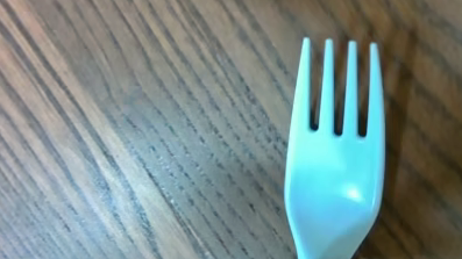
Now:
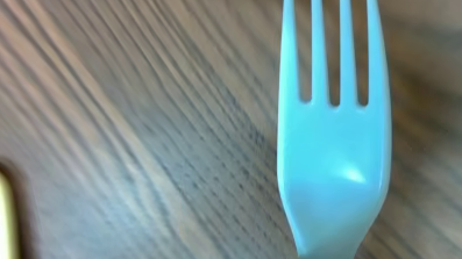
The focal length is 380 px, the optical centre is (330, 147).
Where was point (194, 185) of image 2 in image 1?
[190, 200]
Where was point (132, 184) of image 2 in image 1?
[108, 194]
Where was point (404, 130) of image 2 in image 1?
out of view
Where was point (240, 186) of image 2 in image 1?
[250, 205]
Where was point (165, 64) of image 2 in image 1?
[157, 36]
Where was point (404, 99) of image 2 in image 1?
out of view
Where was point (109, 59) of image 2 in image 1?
[82, 27]
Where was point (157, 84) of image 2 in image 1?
[145, 63]
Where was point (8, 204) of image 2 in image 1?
out of view
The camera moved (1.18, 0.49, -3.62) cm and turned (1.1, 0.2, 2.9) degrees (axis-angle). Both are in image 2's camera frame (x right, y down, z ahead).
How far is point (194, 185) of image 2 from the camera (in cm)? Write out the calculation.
Match in image 1: (190, 200)
Lens distortion: small
Corrected for the turn = (190, 200) rotated by (-1.1, -0.2, -2.9) degrees = (191, 215)
Parallax in y = 215 - 185 = 30 px
Pixels from centre = 215 - 147 = 68 px
Depth = (focal length × move down - pixels from centre × move ahead) / parallax = (380 × 0.49 - 68 × (-3.62)) / 30 = (186.2 - (-246.16)) / 30 = 432.36 / 30 = 14.4 cm
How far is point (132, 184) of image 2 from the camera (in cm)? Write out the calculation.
Match in image 1: (108, 194)
Lens distortion: small
Corrected for the turn = (108, 194) rotated by (-1.1, -0.2, -2.9) degrees = (108, 213)
Parallax in y = 213 - 184 = 29 px
Pixels from centre = 213 - 147 = 66 px
Depth = (focal length × move down - pixels from centre × move ahead) / parallax = (380 × 0.49 - 66 × (-3.62)) / 29 = (186.2 - (-238.92)) / 29 = 425.12 / 29 = 14.7 cm
